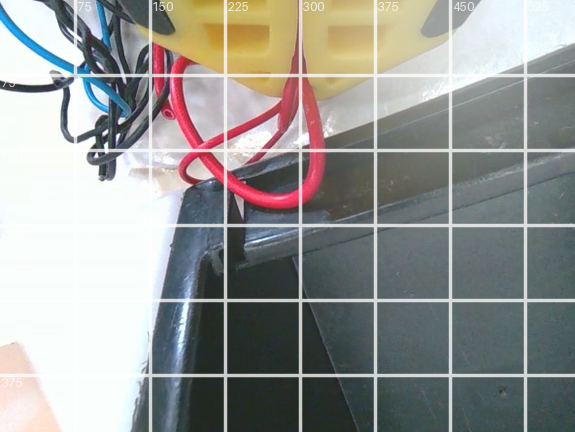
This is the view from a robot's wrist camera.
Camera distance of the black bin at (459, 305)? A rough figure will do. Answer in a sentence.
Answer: The z-distance from the camera to the black bin at (459, 305) is 11 centimeters.
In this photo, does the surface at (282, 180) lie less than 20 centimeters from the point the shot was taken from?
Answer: Yes.
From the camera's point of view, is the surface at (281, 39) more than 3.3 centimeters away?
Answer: Yes.
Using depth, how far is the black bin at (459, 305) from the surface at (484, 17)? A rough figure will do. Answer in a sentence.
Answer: Between the black bin at (459, 305) and the surface at (484, 17), the distance is 8 centimeters.
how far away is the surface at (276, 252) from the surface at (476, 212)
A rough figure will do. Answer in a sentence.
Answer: The distance of the surface at (476, 212) from the surface at (276, 252) is about 6 centimeters.
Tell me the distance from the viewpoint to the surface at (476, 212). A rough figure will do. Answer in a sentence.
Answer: The depth of the surface at (476, 212) is 11 centimeters.
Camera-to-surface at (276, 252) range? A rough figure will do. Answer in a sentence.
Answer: The z-distance from the camera to the surface at (276, 252) is 8 centimeters.
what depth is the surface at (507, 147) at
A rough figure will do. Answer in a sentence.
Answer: Looking through the camera, the surface at (507, 147) is about 7 centimeters away.
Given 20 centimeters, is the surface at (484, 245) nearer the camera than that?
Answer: Yes.
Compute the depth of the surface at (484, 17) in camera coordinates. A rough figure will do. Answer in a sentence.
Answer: The scene depth at the surface at (484, 17) is 10 centimeters.
